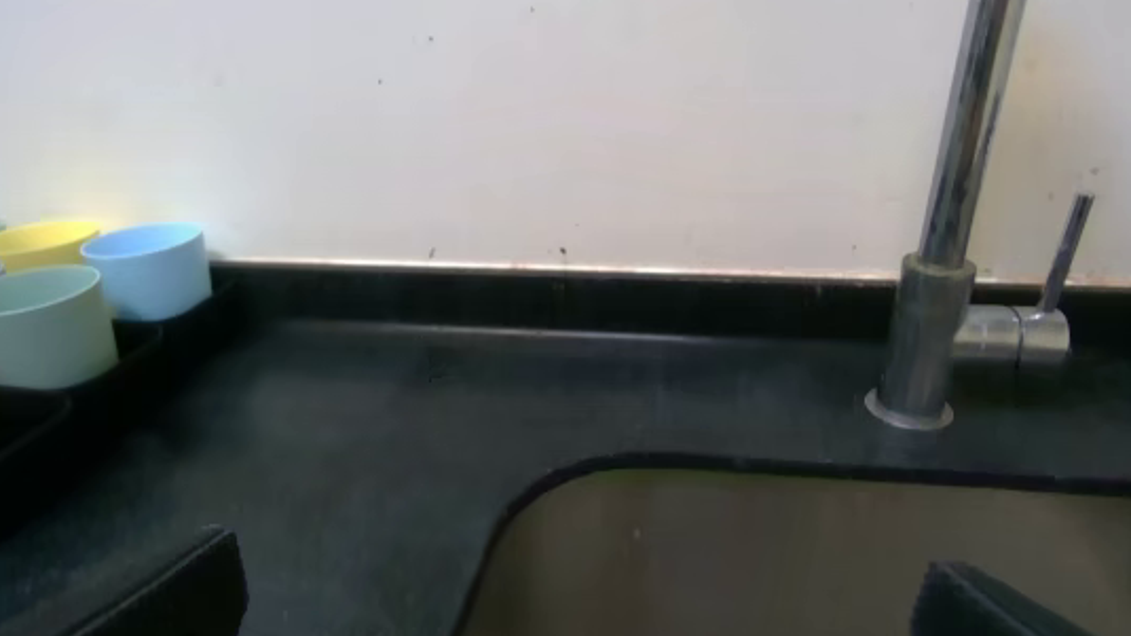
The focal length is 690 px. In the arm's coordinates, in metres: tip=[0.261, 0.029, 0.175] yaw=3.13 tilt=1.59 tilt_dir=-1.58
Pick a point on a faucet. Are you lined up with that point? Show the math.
Faucet: at (946, 330)
Going straight down, the gripper lands: below the image
Error right in the image ~ 0.191 m
Error up in the image ~ 0.271 m
Image right, in the arm's axes = (cos(yaw), sin(yaw)) = (cos(3.13), sin(3.13)) = (-1.000, 0.012)
Image up, in the arm's axes = (-sin(yaw), cos(yaw)) = (-0.012, -1.000)
Move = error right * image right + error up * image up = 0.191 * (-1.000, 0.012) + 0.271 * (-0.012, -1.000) = (-0.194, -0.269) m
Goal = tip + move = (0.261, 0.029) + (-0.194, -0.269) = (0.067, -0.240) m
Distance to move = sqrt((-0.194)**2 + (-0.269)**2) = 0.332 m
Lined up (within 0.02 m)? 0.332 >= 0.02, so no
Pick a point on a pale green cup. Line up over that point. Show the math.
Pale green cup: at (28, 318)
Going straight down, the gripper lands: below the image
Error right in the image ~ -0.317 m
Error up in the image ~ 0.263 m
Image right, in the arm's axes = (cos(yaw), sin(yaw)) = (cos(3.13), sin(3.13)) = (-1.000, 0.012)
Image up, in the arm's axes = (-sin(yaw), cos(yaw)) = (-0.012, -1.000)
Move = error right * image right + error up * image up = -0.317 * (-1.000, 0.012) + 0.263 * (-0.012, -1.000) = (0.314, -0.267) m
Goal = tip + move = (0.261, 0.029) + (0.314, -0.267) = (0.575, -0.238) m
Distance to move = sqrt(0.314**2 + (-0.267)**2) = 0.412 m
Lined up already (within 0.02 m)? 0.412 >= 0.02, so no
